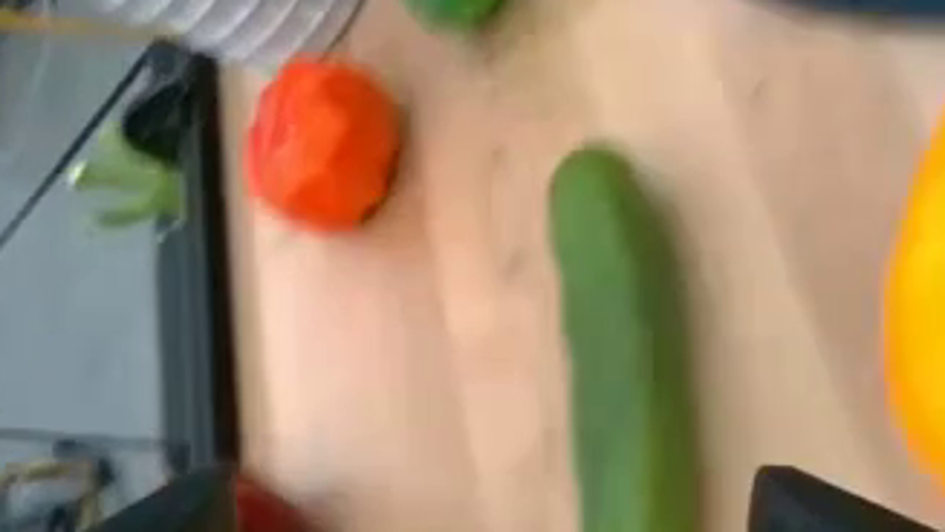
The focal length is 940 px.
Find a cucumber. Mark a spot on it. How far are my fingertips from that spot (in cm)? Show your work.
Where the fingertips would meet: pixel (493, 519), depth ≈ 11.0 cm
Cucumber: pixel (614, 250), depth ≈ 29.1 cm
Forward = object depth - fingertip depth = 29.1 - 11.0 = 18.1 cm
Right of the fingertips ≈ 5.4 cm
Down from the fingertips ≈ -5.2 cm
Distance = √(forward² + right² + down²) = √(18.1² + 5.4² + (-5.2)²) = 19.6 cm
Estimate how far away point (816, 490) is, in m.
0.096
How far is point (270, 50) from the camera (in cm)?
50.3
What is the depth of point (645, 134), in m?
0.333
